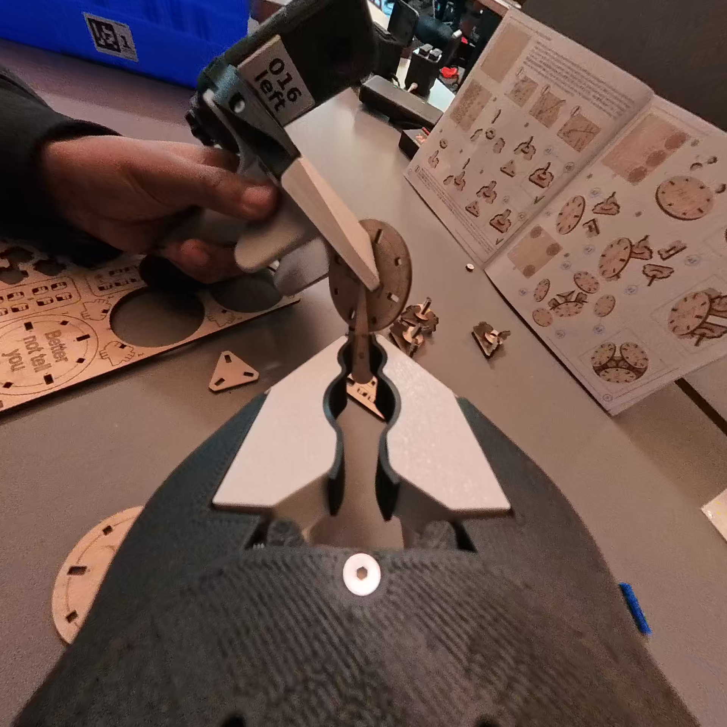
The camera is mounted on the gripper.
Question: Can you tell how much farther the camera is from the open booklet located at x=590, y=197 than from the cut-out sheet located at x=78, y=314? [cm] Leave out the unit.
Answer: 7.3

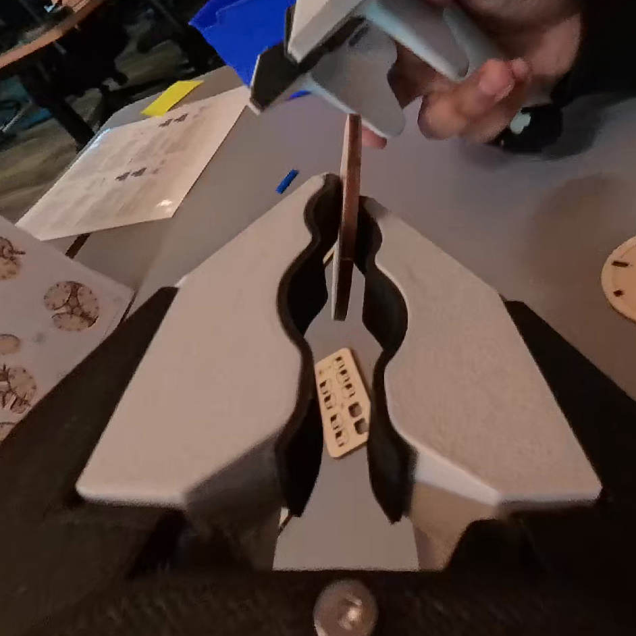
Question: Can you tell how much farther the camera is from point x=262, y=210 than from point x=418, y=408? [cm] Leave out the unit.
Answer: 32.8

